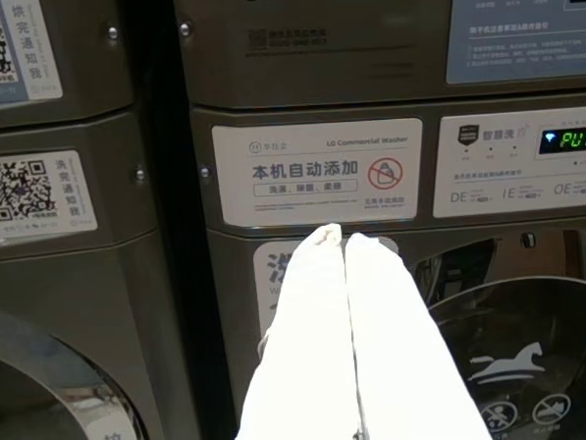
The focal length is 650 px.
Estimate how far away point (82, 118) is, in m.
0.576
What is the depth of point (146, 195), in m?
0.653
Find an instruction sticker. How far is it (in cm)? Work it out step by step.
Pixel: (307, 174)
Endpoints: (218, 177), (418, 169)
Span in pixels = √((418 − 218)² + (177 − 169)²) = 200 px
Actual span ≈ 19.0 cm
Distance = focal length × actual span / span in pixels = 650 × 19.0 / 200 = 61.8 cm
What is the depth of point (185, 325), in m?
0.776
